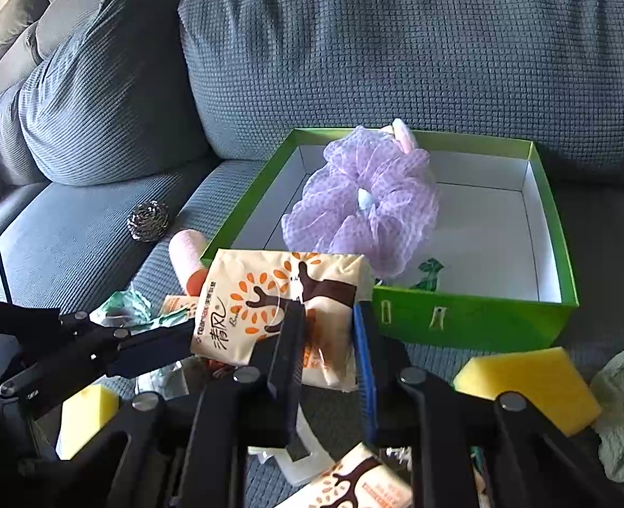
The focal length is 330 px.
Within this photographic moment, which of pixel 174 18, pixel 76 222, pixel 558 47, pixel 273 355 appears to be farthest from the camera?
pixel 76 222

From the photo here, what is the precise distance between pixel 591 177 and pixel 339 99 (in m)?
0.314

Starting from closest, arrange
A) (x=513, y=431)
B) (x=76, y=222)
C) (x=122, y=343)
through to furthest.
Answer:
(x=513, y=431)
(x=122, y=343)
(x=76, y=222)

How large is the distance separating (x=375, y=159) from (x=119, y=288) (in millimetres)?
347

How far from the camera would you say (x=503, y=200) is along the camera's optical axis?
1.029 feet

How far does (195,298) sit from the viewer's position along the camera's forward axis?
0.287 metres

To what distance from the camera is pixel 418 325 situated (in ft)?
0.709

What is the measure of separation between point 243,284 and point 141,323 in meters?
0.180

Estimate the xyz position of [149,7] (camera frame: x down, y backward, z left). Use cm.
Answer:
(-35.2, -34.2, 24.7)

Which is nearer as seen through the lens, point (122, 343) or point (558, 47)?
point (122, 343)

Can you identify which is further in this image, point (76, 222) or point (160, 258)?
point (76, 222)

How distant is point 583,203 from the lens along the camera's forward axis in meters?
0.286

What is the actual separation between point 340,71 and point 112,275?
1.210 feet

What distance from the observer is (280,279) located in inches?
5.37

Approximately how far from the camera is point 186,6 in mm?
323

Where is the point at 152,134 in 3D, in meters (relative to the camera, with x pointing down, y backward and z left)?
(-0.180, -0.451, 0.252)

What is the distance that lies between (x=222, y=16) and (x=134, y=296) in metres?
0.329

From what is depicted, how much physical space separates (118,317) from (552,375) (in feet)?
1.109

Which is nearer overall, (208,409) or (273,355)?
(208,409)

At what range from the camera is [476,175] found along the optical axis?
0.326 metres

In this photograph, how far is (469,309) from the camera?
186 millimetres

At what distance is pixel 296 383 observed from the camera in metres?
0.083

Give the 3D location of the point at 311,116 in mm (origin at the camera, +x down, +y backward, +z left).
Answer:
(-151, -346, 2)
